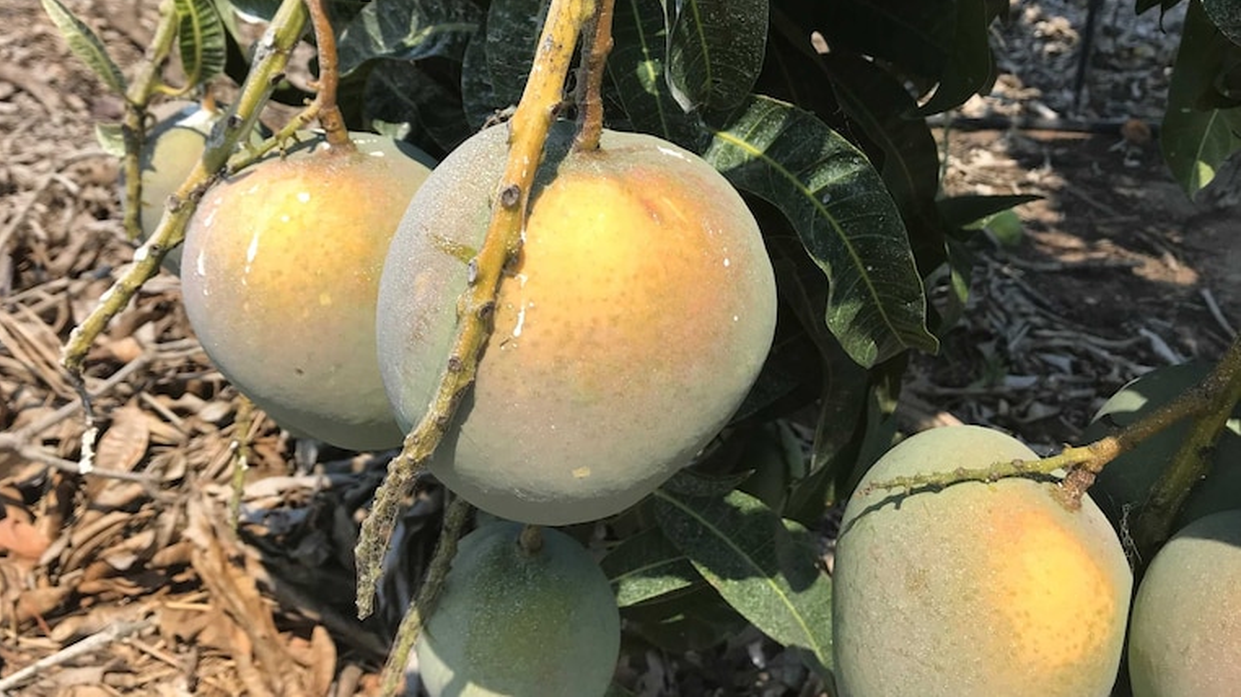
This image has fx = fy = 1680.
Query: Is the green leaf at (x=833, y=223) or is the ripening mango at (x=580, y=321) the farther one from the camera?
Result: green leaf
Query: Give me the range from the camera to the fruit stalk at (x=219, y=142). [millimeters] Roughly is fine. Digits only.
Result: 499
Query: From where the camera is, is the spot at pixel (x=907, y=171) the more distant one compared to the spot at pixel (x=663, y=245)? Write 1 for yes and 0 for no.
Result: 1
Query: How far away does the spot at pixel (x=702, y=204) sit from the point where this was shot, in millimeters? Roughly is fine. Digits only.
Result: 420
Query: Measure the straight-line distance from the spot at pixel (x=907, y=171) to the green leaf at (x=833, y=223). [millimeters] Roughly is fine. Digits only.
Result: 110
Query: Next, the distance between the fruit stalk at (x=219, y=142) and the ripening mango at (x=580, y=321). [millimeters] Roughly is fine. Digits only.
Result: 155
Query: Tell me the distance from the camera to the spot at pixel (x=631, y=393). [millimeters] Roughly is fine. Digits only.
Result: 401
